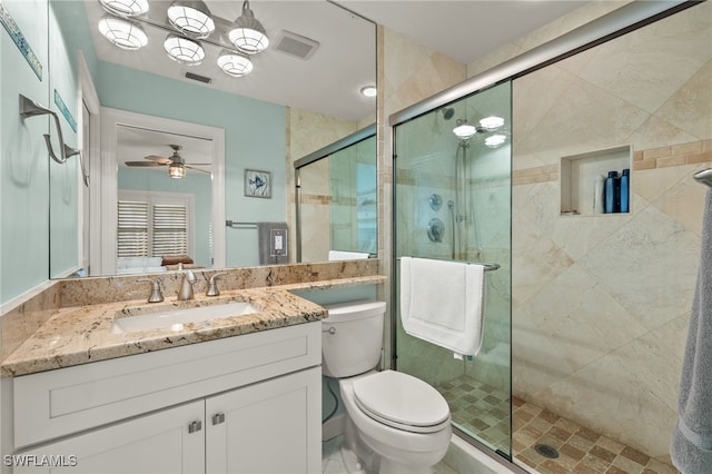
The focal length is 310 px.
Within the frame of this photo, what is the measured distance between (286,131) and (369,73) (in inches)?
28.3

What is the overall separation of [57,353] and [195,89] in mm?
1144

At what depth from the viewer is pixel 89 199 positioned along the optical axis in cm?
122

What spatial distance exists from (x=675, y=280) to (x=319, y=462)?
6.12ft

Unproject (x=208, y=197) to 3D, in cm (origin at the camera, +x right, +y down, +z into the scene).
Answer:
(-67, -18, 142)

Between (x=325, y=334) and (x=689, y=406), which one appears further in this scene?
(x=325, y=334)

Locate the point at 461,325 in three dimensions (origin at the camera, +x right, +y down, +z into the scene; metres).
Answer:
(0.51, 0.43, 1.50)

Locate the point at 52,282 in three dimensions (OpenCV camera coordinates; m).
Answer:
(-1.03, 0.15, 1.07)

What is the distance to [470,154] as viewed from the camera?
5.28 ft

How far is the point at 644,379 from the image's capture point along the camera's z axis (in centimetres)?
164

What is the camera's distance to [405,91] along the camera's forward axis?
209cm

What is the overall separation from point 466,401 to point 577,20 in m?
2.30

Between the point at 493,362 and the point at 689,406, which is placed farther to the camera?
the point at 493,362

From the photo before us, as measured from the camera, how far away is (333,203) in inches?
71.5

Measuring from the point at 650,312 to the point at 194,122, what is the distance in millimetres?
2444

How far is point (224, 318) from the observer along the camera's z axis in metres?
1.02

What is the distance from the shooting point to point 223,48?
1448mm

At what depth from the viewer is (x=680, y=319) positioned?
1.53 meters

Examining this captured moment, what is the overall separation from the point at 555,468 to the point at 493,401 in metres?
0.43

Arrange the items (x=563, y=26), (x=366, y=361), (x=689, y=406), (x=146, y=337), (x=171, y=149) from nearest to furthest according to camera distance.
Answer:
(x=689, y=406) → (x=146, y=337) → (x=171, y=149) → (x=366, y=361) → (x=563, y=26)

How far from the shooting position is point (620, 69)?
1.72 m

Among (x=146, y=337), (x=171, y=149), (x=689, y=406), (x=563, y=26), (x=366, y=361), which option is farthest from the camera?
(x=563, y=26)

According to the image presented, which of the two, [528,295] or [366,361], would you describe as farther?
[528,295]
